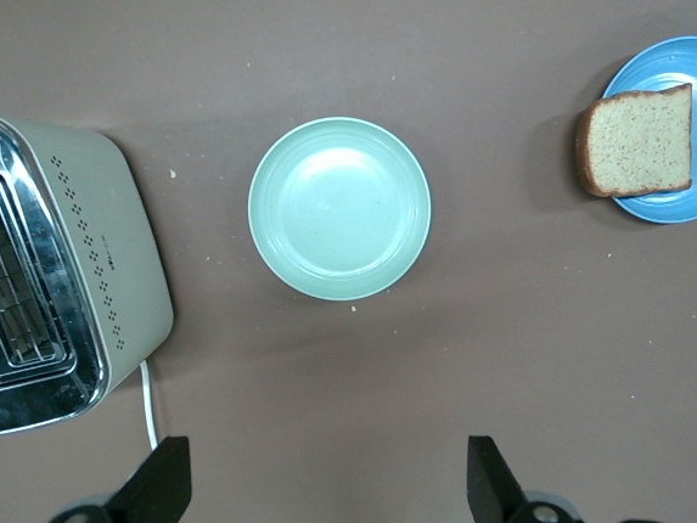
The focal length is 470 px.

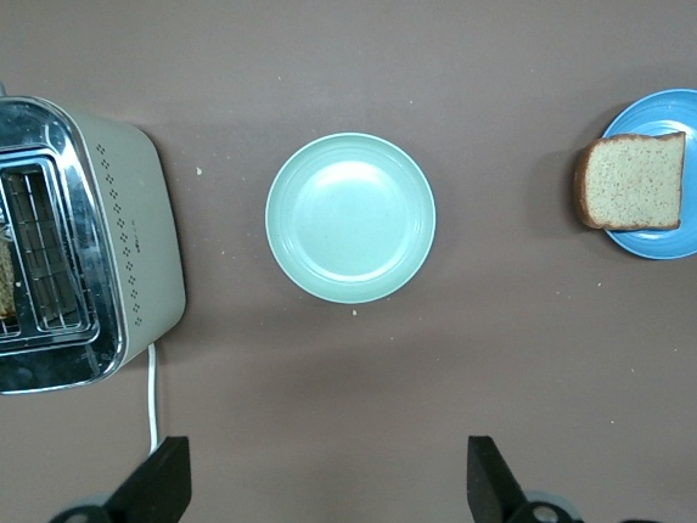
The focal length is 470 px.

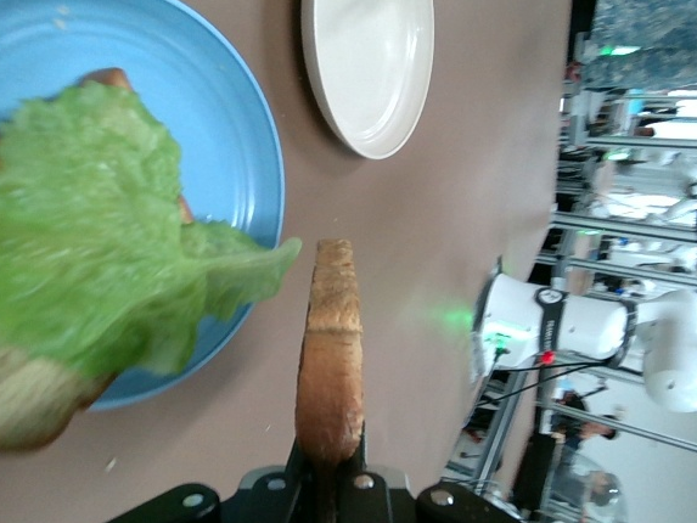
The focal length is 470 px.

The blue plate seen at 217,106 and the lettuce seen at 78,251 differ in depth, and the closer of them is the lettuce.
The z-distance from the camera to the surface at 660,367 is 766 mm.
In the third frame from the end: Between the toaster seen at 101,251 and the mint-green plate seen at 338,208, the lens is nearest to the toaster.
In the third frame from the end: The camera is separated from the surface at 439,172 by 534 mm.
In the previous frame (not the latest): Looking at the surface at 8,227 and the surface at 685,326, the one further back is the surface at 685,326.
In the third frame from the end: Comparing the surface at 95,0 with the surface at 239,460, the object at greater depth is the surface at 239,460.
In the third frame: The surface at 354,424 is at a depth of 124 mm.
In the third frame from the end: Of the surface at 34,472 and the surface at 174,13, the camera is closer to the surface at 174,13.
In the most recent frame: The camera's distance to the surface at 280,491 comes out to 114 mm.
